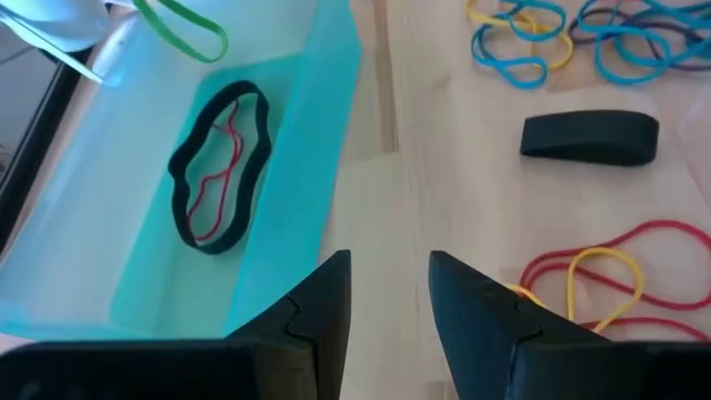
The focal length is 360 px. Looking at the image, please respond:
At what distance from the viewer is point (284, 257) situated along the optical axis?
0.183 metres

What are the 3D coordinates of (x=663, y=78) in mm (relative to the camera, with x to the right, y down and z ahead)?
(153, -63, 178)

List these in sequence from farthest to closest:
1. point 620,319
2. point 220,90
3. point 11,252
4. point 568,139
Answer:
point 11,252
point 220,90
point 568,139
point 620,319

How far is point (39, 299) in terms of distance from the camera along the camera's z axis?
0.965ft

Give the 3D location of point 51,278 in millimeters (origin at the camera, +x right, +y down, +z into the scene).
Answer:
(-259, 63, 301)

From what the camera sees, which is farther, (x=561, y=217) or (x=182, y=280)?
(x=182, y=280)

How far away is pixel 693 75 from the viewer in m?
0.174

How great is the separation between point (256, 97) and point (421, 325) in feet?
0.719

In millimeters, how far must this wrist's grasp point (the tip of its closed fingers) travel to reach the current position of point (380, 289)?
84

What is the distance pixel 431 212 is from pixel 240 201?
0.410 ft

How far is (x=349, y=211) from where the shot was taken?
8.54 inches

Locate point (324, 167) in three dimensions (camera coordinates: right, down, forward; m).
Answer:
(-0.020, -0.022, 0.218)

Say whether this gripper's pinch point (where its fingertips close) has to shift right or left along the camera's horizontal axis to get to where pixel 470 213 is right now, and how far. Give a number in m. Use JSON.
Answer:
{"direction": "right", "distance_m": 0.048}

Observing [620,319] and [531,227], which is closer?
[620,319]

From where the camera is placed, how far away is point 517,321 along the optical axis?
64 millimetres

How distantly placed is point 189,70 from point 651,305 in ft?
1.276

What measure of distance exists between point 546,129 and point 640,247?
0.219 ft

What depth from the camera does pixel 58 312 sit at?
27.8 cm

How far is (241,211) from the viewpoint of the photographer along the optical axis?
0.237 meters

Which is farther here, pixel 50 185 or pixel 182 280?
pixel 50 185

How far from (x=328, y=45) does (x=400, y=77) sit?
57 millimetres

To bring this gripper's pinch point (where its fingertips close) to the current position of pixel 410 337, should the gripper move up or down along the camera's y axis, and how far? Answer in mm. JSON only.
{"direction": "down", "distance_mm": 46}

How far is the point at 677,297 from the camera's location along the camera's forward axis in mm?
141

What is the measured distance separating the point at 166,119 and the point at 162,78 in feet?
0.201

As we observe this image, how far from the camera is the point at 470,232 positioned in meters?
0.184

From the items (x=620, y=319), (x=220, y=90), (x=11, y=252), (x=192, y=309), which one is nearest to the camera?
(x=620, y=319)

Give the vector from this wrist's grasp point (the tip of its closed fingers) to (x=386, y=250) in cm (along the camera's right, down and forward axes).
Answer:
(0.5, 0.7, 8.8)
